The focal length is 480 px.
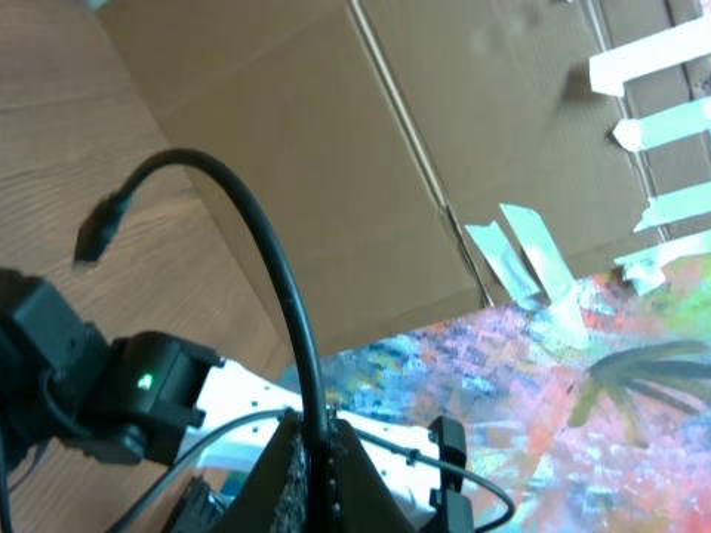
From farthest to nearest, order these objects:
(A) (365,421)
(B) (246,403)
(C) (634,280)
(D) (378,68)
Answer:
(C) (634,280) > (D) (378,68) > (A) (365,421) > (B) (246,403)

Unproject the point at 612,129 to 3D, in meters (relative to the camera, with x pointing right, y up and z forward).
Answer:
(0.400, 0.214, 0.778)

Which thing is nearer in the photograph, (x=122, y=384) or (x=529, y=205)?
(x=122, y=384)

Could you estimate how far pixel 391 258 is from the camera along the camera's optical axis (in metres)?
0.934

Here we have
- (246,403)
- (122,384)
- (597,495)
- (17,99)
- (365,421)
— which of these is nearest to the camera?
(122,384)

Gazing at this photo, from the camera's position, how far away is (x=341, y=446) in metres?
0.076

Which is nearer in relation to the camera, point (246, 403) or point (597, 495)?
point (246, 403)

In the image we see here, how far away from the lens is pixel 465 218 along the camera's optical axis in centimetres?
87.6

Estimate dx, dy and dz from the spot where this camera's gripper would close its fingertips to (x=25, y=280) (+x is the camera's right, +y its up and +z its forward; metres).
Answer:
(-0.200, 0.025, 0.192)

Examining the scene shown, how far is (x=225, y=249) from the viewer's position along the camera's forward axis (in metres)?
0.975

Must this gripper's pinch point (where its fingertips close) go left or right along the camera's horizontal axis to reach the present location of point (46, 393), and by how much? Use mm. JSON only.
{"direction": "left", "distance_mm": 181}

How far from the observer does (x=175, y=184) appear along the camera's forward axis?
0.894 m

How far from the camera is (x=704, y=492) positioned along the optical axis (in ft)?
3.379

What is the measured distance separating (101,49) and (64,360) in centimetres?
74.1

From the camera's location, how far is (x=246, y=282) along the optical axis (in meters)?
1.005

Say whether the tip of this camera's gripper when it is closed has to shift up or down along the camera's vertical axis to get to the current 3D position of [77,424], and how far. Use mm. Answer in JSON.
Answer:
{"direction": "down", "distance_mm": 66}

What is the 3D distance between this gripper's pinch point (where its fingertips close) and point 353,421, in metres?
0.286

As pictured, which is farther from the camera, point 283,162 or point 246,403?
point 283,162

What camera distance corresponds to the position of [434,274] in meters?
0.933

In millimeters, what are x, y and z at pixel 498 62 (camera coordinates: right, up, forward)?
(222, 319, 768)

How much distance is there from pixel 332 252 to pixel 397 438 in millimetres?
615

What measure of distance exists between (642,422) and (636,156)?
0.548 meters

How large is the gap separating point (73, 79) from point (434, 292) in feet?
2.396

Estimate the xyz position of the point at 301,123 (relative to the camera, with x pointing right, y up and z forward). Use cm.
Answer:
(-9.8, 25.7, 86.0)

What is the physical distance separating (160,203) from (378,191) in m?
0.392

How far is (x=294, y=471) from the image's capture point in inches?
2.73

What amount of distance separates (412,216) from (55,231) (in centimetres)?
57.9
